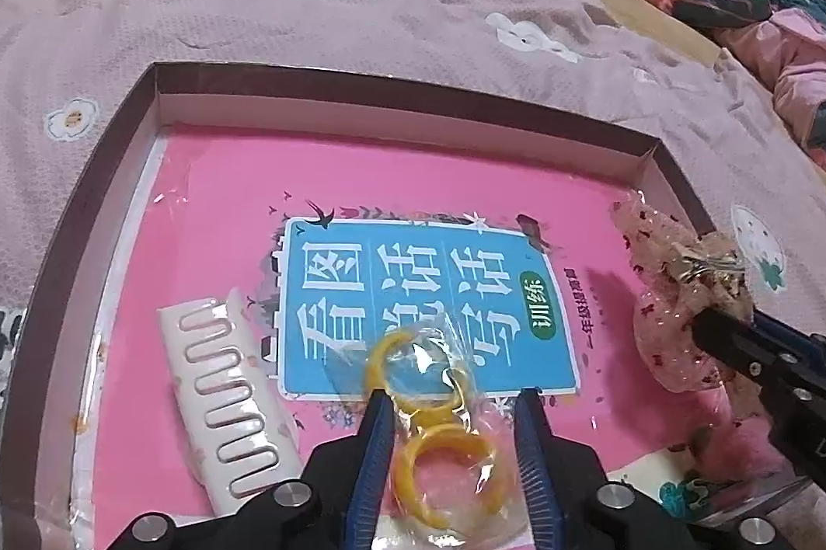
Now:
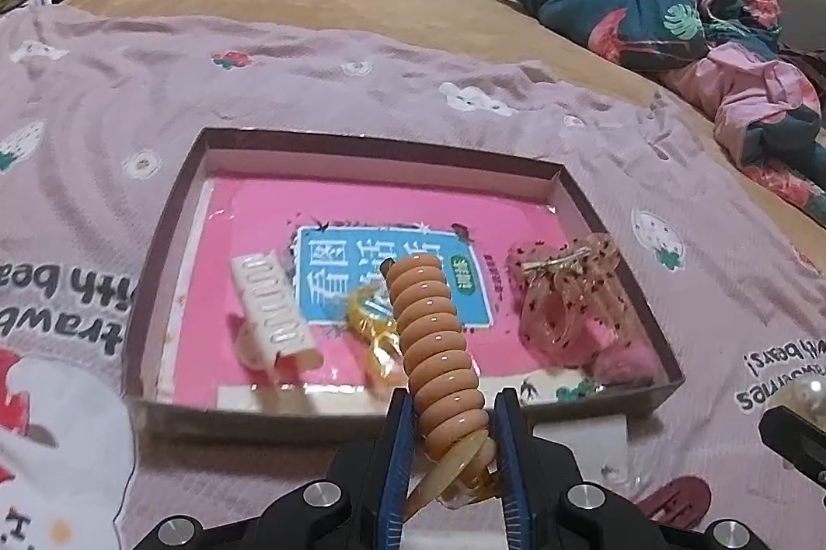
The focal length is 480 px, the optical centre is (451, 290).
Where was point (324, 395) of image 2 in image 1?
hidden
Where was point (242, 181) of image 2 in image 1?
[208, 141]
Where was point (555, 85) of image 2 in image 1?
[618, 30]
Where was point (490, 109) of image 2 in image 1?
[551, 52]
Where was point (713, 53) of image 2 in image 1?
[777, 17]
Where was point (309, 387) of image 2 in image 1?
hidden
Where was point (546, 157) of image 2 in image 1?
[626, 121]
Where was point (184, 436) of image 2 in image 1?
out of view
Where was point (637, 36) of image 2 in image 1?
out of view
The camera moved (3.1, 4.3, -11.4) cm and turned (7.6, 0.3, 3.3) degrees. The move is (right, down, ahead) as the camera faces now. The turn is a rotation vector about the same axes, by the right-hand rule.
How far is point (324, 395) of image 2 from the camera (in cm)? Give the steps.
Same point in image 1: hidden, so can't triangulate
Depth by eye: about 23.6 cm
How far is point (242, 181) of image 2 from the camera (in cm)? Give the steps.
Same point in image 1: (208, 141)
Lens distortion: too large to triangulate
Depth by eye: about 33.1 cm
